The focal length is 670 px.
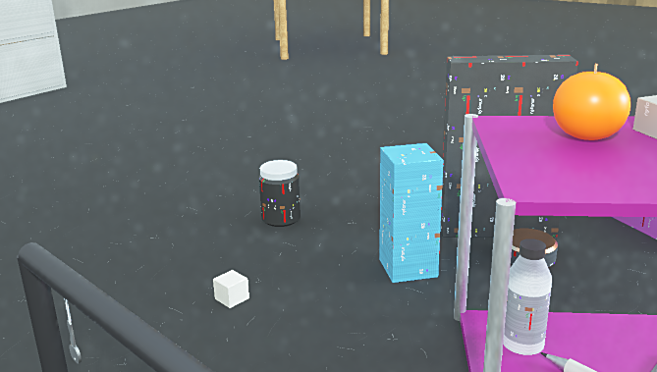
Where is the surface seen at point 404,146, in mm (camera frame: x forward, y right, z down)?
(1011, 114, -59)

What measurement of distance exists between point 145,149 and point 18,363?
805 millimetres

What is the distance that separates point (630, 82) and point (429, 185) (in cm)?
138.8

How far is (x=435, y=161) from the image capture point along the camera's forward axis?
0.96 m

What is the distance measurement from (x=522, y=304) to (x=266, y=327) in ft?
1.12

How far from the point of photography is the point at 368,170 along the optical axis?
4.751ft

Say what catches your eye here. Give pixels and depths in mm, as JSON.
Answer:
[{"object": "jar", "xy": [279, 193], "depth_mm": 1174}, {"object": "cube", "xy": [231, 289], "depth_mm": 959}, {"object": "bottle", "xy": [527, 299], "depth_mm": 807}, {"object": "box", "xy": [410, 211], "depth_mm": 980}]

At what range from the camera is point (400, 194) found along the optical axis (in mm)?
966

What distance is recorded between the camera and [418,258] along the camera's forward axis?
1014mm

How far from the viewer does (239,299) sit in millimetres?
976

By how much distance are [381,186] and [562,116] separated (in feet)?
1.20

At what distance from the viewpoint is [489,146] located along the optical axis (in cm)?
71.8

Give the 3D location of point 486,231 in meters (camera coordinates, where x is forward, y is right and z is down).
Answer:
(1.146, 0.270, 0.077)

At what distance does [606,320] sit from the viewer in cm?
90.0

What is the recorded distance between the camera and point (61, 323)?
3.093 ft
